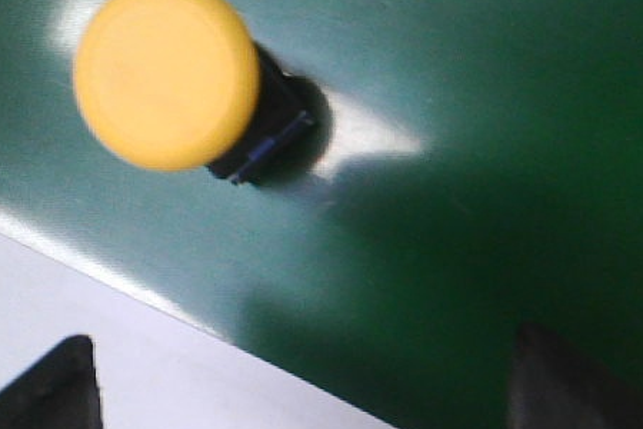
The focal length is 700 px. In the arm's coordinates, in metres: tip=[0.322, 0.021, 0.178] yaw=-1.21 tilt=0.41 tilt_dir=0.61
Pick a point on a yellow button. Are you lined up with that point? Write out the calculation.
Yellow button: at (167, 57)
Going straight down, the gripper lands at: (350, 310)
Error right in the image: about -0.030 m
Error up in the image: about 0.059 m
Image right, in the arm's axes = (cos(yaw), sin(yaw)) = (cos(-1.21), sin(-1.21)) = (0.353, -0.936)
Image up, in the arm's axes = (-sin(yaw), cos(yaw)) = (0.936, 0.353)
Move = error right * image right + error up * image up = -0.030 * (0.353, -0.936) + 0.059 * (0.936, 0.353) = (0.045, 0.049) m
Target = tip + move = (0.322, 0.021) + (0.045, 0.049) = (0.367, 0.070) m
Length of the move = sqrt(0.045^2 + 0.049^2) = 0.067 m
Lined up (within 0.02 m)? 0.067 >= 0.02, so no
